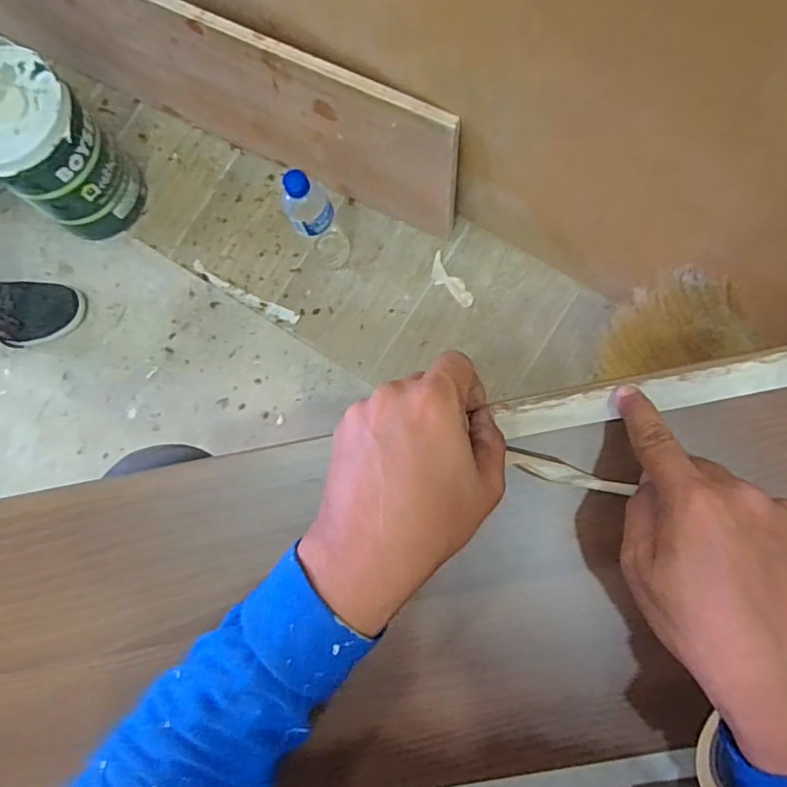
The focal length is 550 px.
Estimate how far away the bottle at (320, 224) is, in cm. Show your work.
Edge pixels: (289, 170), (342, 267)
Real size: about 16.0 cm
Size in pixels = sqrt((342 - 289)^2 + (267 - 170)^2) = 111 px
Distance = focal length * real size / size in pixels = 550 * 16.0 / 111 = 79.3 cm
